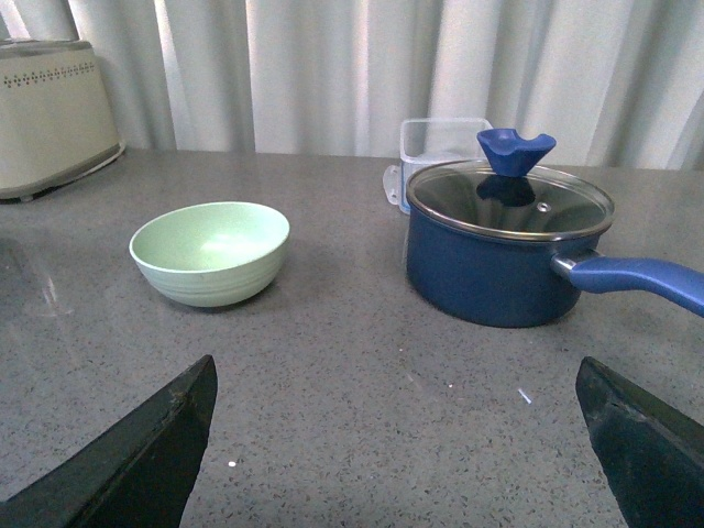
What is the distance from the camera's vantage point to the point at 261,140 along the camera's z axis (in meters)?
0.77

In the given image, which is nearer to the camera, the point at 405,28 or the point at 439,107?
the point at 405,28

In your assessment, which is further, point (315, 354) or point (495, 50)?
point (495, 50)

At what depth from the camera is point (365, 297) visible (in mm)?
392

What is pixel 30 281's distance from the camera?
0.42 metres

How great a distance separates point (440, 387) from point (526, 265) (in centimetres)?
10.8

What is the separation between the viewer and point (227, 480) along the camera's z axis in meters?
0.24

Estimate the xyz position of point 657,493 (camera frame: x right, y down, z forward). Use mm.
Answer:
(54, 40, 77)

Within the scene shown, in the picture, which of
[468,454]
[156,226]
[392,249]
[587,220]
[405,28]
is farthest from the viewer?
[405,28]

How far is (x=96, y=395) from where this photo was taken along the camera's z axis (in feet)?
0.96

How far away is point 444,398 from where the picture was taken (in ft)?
0.95

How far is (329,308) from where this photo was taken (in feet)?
1.24

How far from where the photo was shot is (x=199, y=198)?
0.60m

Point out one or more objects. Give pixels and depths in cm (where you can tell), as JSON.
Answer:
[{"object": "glass lid", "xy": [508, 198]}, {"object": "long handle", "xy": [638, 281], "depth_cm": 25.9}, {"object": "green bowl", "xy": [210, 251], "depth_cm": 43.8}]

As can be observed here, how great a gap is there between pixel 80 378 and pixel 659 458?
33.9cm

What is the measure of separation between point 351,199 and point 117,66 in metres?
0.48

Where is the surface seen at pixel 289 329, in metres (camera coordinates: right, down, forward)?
(-0.050, 0.048, 0.353)

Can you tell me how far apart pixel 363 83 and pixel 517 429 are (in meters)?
0.59
